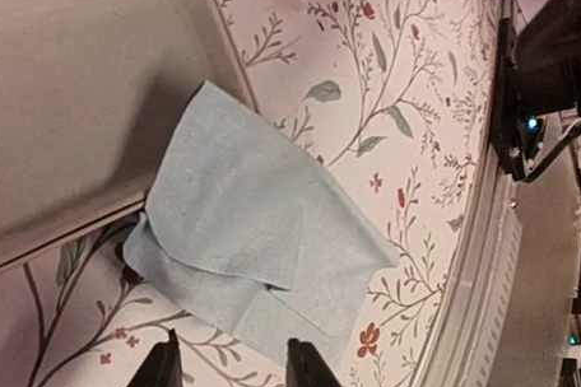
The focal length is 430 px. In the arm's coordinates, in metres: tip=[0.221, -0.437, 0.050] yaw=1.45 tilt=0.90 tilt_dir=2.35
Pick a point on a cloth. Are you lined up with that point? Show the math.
Cloth: pixel (250, 236)
Going straight down, the gripper lands at: (148, 325)
Gap right in the image ≈ 0.031 m
Gap up in the image ≈ 0.030 m
Image right, in the arm's axes = (cos(yaw), sin(yaw)) = (cos(1.45), sin(1.45)) = (0.121, 0.993)
Image up, in the arm's axes = (-sin(yaw), cos(yaw)) = (-0.993, 0.121)
Move = gap right · image right + gap up · image up = 0.031 · (0.121, 0.993) + 0.030 · (-0.993, 0.121) = (-0.026, 0.034) m
Goal = tip + move = (0.221, -0.437) + (-0.026, 0.034) = (0.195, -0.403) m
Length of the move = √((-0.026)² + 0.034²) = 0.043 m
Lined up (within 0.02 m)? 0.043 ≥ 0.02, so no
